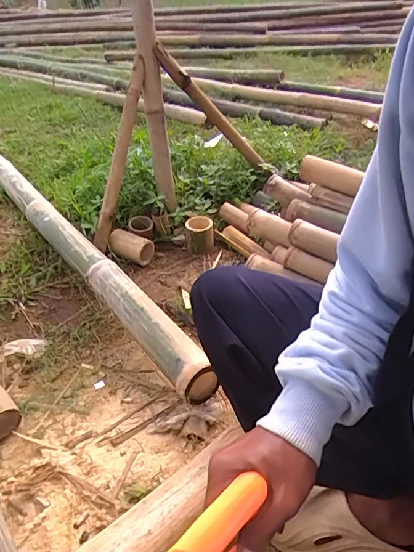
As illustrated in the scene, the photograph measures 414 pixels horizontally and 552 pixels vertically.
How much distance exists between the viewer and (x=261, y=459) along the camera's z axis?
318 millimetres

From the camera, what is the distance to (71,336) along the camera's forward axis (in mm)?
926

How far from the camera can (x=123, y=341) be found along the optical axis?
0.918 m

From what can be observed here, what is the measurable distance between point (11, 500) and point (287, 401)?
20.13 inches

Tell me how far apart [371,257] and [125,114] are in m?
0.865

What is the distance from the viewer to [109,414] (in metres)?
0.749

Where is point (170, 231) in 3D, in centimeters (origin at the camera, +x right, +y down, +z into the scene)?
(-11.6, -13.9, 123.4)

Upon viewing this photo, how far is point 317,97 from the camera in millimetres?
1988

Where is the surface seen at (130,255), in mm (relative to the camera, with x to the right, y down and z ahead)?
(-221, -59, 1122)

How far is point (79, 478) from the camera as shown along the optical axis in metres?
0.641

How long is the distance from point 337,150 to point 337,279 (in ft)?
4.392

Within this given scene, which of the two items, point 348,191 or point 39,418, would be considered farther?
point 348,191

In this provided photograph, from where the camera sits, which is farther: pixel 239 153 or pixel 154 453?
pixel 239 153

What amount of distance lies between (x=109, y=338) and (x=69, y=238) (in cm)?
28.7

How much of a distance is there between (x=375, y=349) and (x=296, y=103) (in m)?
1.901

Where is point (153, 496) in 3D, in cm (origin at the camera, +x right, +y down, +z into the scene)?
(-6.5, 27.1, 47.9)

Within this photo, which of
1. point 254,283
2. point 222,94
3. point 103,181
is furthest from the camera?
point 222,94

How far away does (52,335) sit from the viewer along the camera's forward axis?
3.035 ft

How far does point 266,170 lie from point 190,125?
533 mm

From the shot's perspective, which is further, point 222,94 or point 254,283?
point 222,94

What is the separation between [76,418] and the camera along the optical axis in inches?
29.05

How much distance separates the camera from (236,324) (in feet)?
1.594

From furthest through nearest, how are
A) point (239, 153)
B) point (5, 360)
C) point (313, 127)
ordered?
point (313, 127), point (239, 153), point (5, 360)
